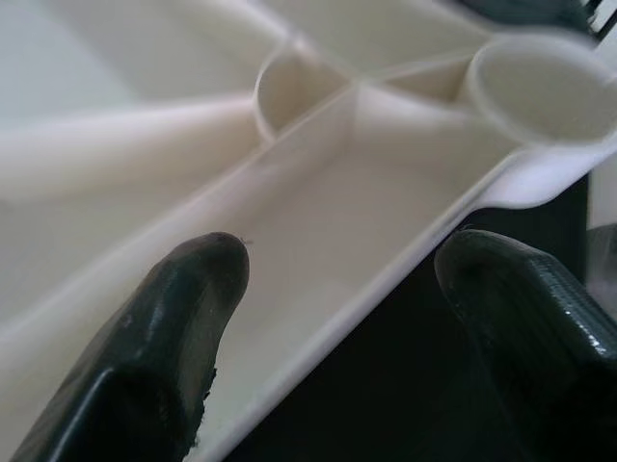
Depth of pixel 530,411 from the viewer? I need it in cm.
6.5 cm from the camera.

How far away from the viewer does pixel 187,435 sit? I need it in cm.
I'd say 6.7 cm.

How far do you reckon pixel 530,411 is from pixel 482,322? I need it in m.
About 0.019 m.

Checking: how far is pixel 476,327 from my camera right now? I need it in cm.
Looks like 8.3 cm.

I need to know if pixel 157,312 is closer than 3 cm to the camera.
nope

